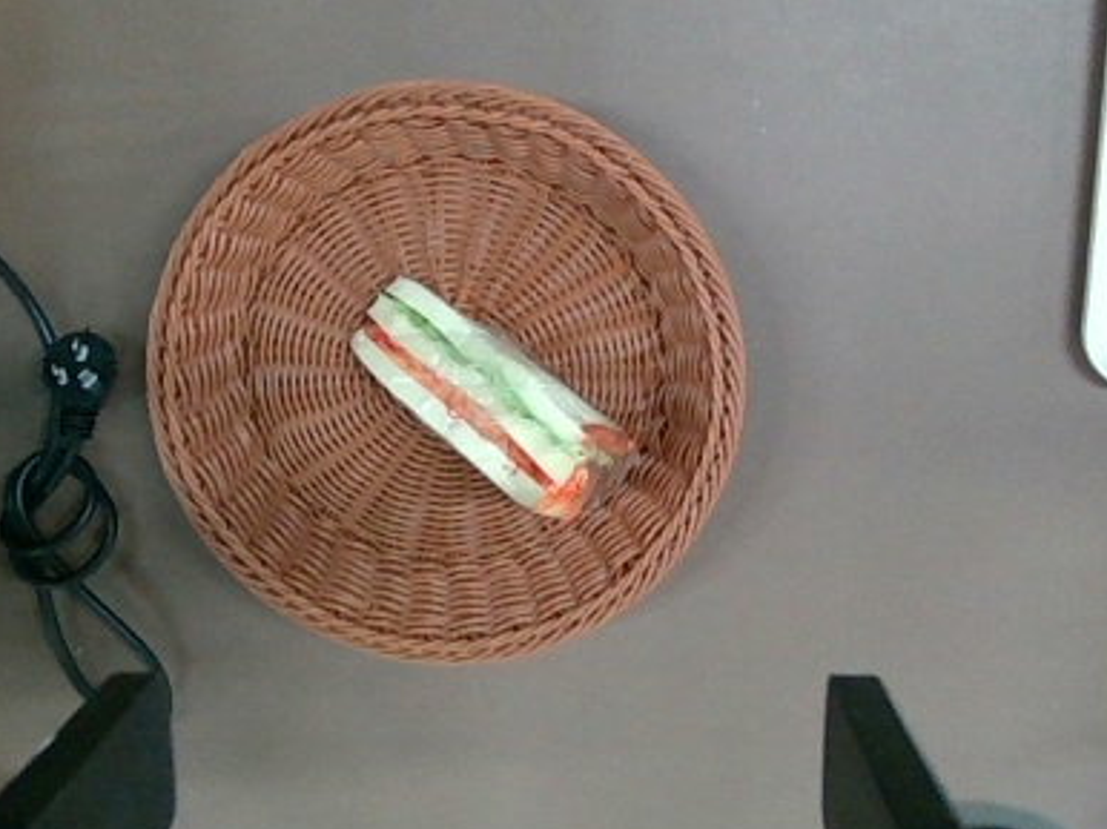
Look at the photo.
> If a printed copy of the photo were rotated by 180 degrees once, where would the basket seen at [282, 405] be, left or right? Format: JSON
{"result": "right"}
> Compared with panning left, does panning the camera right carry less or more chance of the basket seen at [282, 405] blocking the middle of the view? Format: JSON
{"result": "less"}
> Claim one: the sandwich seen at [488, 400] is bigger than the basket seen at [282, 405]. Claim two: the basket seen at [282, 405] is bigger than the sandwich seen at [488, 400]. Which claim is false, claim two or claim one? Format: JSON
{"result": "claim one"}
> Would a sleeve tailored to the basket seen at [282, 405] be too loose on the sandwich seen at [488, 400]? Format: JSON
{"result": "yes"}
